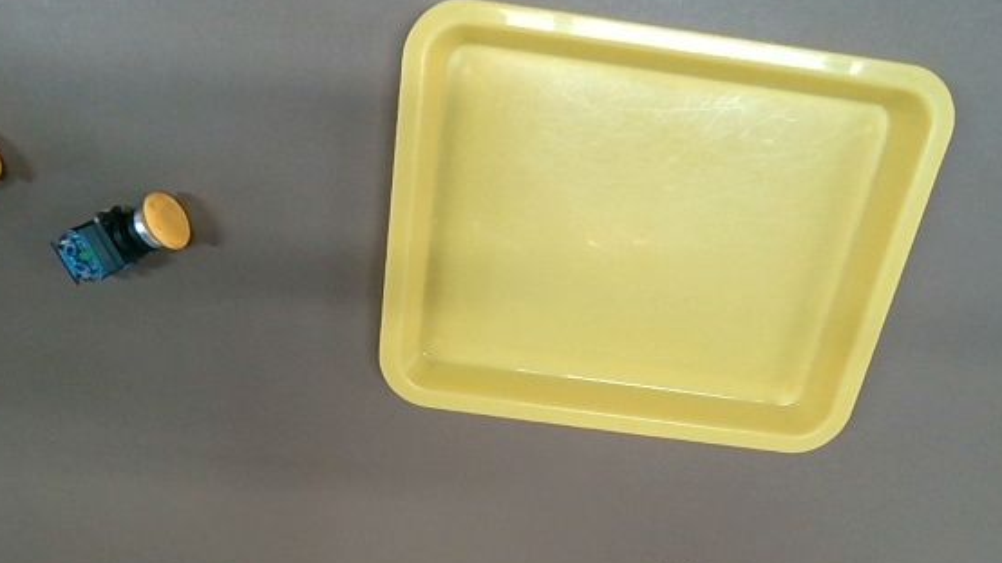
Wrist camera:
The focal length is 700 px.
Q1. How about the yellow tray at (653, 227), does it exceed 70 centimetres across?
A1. Nope.

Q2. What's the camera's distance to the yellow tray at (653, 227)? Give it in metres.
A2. Roughly 0.468 metres.

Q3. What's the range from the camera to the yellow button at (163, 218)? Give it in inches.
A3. It's roughly 17.7 inches from the lens.

